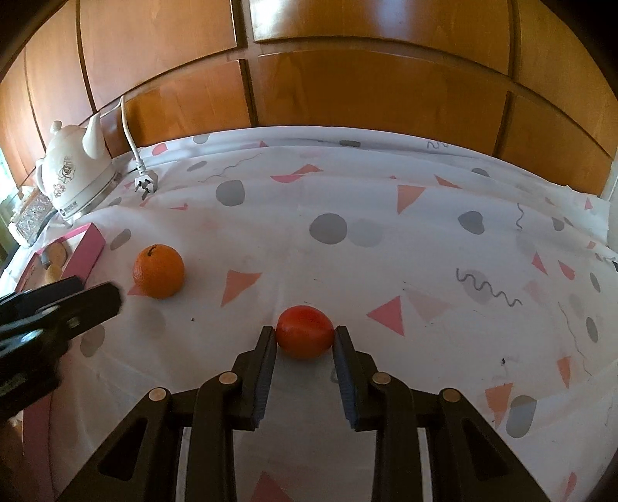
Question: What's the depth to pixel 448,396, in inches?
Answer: 2.4in

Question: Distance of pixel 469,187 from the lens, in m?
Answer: 0.213m

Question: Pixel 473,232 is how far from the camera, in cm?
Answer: 17.2cm

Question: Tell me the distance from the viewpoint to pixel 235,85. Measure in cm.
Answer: 25.6cm

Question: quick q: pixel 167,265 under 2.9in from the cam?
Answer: nope

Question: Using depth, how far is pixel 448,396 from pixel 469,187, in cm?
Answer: 24.9cm

